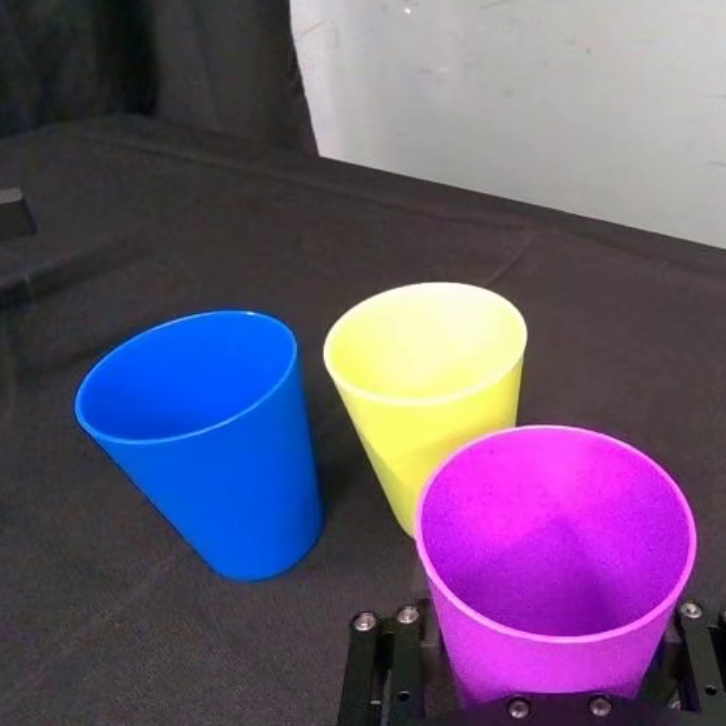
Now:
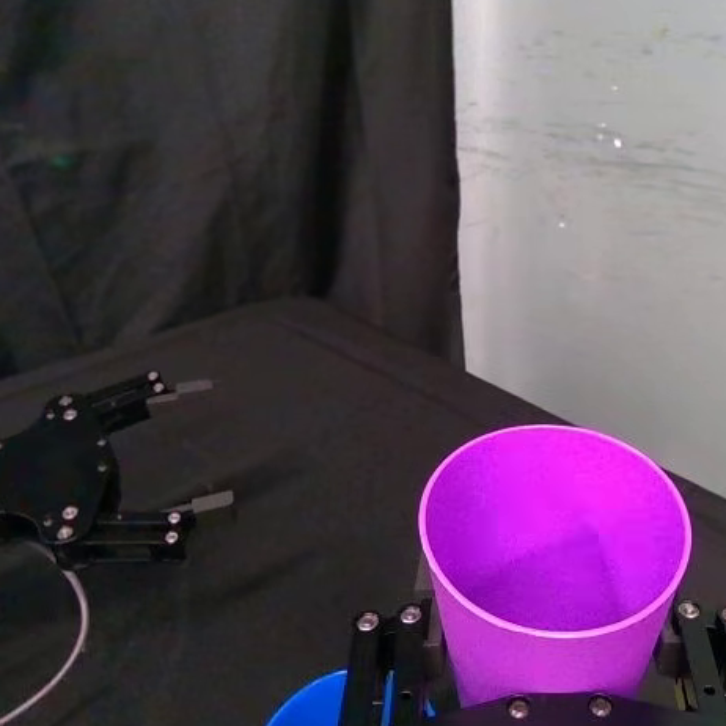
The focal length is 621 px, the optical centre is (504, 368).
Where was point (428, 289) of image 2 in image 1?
[269, 99]
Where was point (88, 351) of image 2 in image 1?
out of view
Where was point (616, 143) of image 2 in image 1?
out of view
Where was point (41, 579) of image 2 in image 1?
out of view
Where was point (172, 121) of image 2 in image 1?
out of view
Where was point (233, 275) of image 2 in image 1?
[19, 86]
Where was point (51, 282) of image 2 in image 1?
out of view
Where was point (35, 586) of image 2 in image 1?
out of view
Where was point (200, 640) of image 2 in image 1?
[43, 402]
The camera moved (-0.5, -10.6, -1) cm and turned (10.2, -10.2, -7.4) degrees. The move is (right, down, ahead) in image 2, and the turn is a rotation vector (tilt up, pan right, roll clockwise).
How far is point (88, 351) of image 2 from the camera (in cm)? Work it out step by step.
Same point in image 1: out of view, so can't triangulate
Depth by eye ≈ 69.0 cm
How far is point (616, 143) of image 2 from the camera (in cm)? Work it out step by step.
Same point in image 1: out of view, so can't triangulate
Depth by eye ≈ 71.2 cm
